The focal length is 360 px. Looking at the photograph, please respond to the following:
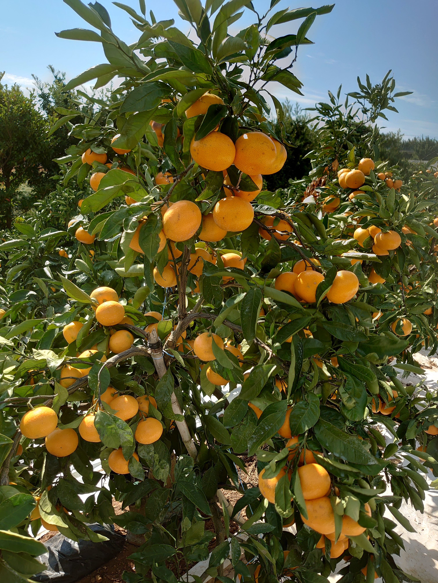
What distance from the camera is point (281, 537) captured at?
82 cm

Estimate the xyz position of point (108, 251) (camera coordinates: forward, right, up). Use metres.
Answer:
(0.87, -0.27, 0.10)

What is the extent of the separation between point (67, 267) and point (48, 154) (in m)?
5.09

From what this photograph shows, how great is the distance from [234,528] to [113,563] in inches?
16.0

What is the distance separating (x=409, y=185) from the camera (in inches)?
93.2

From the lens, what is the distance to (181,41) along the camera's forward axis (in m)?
0.44

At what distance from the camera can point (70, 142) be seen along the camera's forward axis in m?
6.12

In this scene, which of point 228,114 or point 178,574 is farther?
point 178,574

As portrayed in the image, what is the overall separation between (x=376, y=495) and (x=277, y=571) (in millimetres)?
255

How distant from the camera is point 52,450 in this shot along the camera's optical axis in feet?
2.08

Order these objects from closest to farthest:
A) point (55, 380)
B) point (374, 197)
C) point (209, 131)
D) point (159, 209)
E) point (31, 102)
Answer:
1. point (209, 131)
2. point (159, 209)
3. point (55, 380)
4. point (374, 197)
5. point (31, 102)

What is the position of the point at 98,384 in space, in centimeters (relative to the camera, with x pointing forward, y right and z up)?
(54, -18, -14)

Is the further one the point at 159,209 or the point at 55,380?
the point at 55,380

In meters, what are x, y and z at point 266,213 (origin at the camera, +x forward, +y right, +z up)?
(0.62, 0.08, 0.14)

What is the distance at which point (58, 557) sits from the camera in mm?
1107

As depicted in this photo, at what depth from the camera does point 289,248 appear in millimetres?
640

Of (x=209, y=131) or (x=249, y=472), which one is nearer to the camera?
(x=209, y=131)

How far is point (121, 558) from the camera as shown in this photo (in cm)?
114

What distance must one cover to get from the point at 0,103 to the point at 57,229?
4.40m

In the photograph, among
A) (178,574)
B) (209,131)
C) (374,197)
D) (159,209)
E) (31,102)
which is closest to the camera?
(209,131)

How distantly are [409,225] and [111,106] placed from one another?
83 centimetres

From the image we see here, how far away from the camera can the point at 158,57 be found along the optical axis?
478mm

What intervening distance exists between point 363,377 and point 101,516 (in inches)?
26.6
